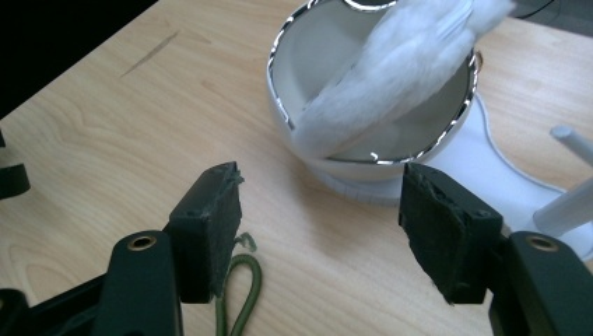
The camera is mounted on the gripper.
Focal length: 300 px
Prompt: What's the distance from my viewpoint to the spot at pixel <445, 226>?
Response: I'd say 8 centimeters.

Prompt: How far does the white bowl located at <326, 58> lie from the point of view of this shot?
Response: 24 centimeters.

Prompt: which is deeper the tissue located at <399, 77> or the spot at pixel <87, 298>
Response: The tissue located at <399, 77> is further.

